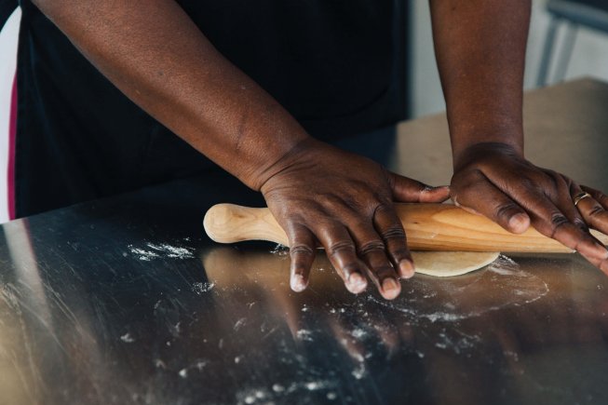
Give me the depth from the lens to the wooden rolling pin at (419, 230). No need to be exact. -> about 43 inches
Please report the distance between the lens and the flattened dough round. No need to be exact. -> about 43 inches
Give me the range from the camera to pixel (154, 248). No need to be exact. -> about 44 inches
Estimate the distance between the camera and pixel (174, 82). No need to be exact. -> about 43 inches
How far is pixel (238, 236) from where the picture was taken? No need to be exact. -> about 44 inches
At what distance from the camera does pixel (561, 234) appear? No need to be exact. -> about 41 inches
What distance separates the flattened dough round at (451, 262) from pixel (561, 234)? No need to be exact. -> about 4 inches
